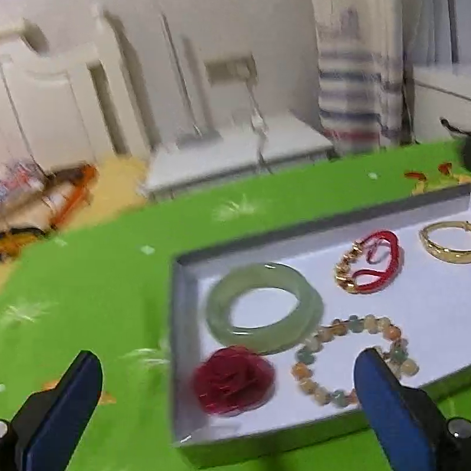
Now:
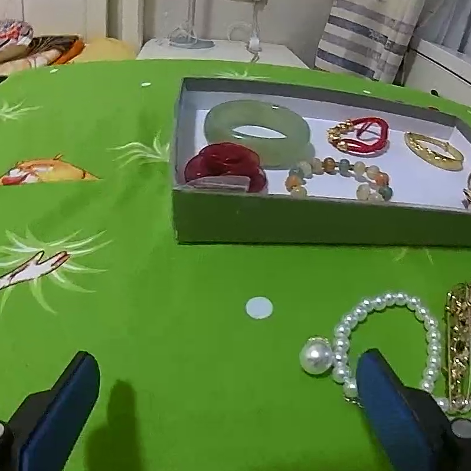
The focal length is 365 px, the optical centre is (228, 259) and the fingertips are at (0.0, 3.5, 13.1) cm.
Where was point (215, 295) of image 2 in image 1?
out of view
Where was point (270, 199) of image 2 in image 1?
[270, 431]
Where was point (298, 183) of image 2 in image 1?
[306, 372]
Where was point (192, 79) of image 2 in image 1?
[183, 255]
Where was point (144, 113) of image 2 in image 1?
[150, 296]
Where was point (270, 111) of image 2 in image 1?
[267, 272]
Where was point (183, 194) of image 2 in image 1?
[183, 447]
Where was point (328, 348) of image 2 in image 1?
out of view
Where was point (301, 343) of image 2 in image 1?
out of view
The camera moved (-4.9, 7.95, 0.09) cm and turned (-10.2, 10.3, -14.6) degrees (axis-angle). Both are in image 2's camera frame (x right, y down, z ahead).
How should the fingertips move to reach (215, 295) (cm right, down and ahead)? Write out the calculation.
Same point in image 1: out of view, so can't triangulate
Estimated depth: about 16.5 cm
Right of the camera = (x - centre x) * depth / focal length = (215 - 228) * 16.5 / 365 = -0.6 cm
Down from the camera = (y - centre y) * depth / focal length = (295 - 259) * 16.5 / 365 = 1.6 cm
From the fingertips = (right, down, depth) - fingertips = (-0.6, 1.6, 16.5) - (0.0, 3.5, 13.1) = (-0.6, -1.9, 3.4) cm
Between the fingers? no
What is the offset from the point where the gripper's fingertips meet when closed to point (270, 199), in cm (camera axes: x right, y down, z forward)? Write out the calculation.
Same point in image 1: (270, 431)
Lens distortion: too large to triangulate
Estimated depth: about 16.7 cm
Right of the camera = (x - centre x) * depth / focal length = (270 - 228) * 16.7 / 365 = 1.9 cm
Down from the camera = (y - centre y) * depth / focal length = (199 - 259) * 16.7 / 365 = -2.7 cm
From the fingertips = (right, down, depth) - fingertips = (1.9, -2.7, 16.7) - (0.0, 3.5, 13.1) = (1.9, -6.2, 3.6) cm
Between the fingers? no
